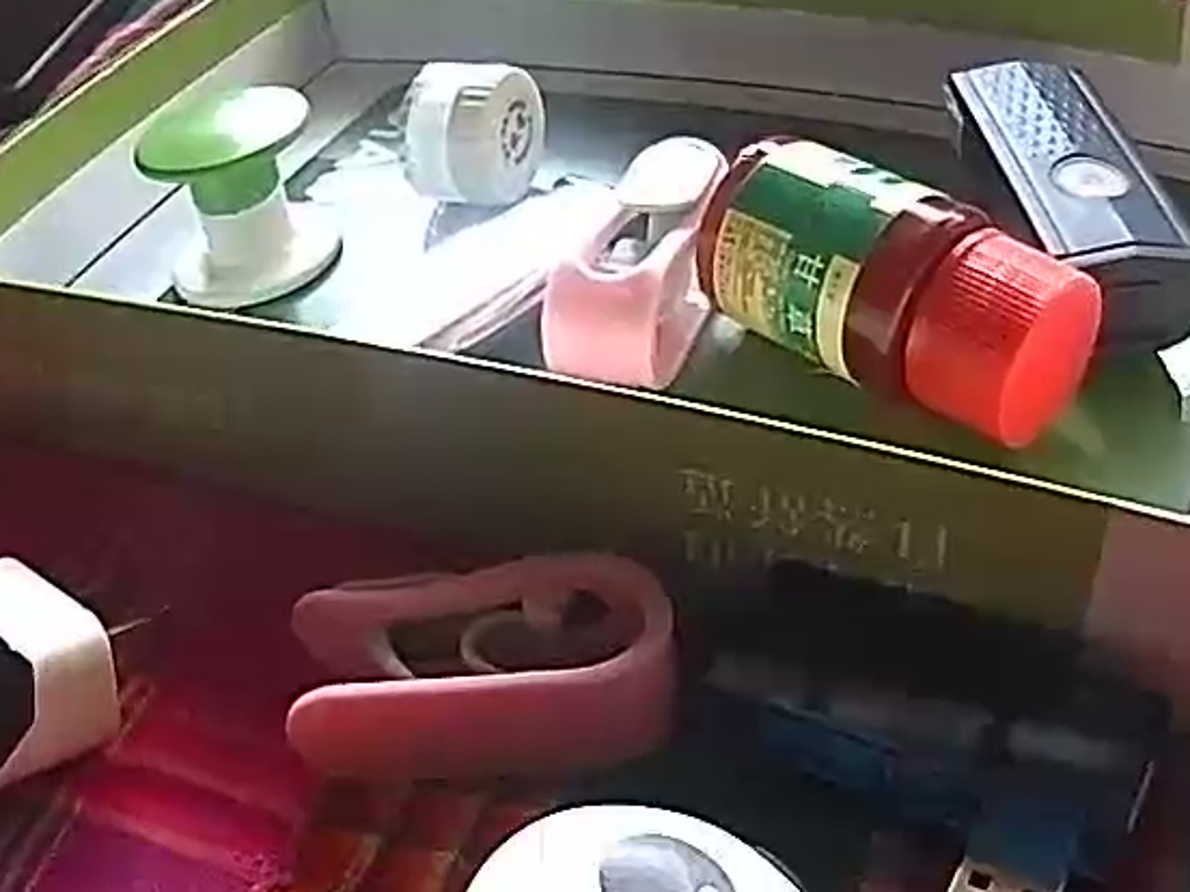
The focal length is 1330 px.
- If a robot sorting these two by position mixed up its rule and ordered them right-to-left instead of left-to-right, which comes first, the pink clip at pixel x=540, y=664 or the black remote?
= the black remote
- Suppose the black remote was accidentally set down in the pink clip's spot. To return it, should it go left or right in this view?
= right
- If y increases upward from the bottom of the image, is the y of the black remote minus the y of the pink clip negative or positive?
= positive
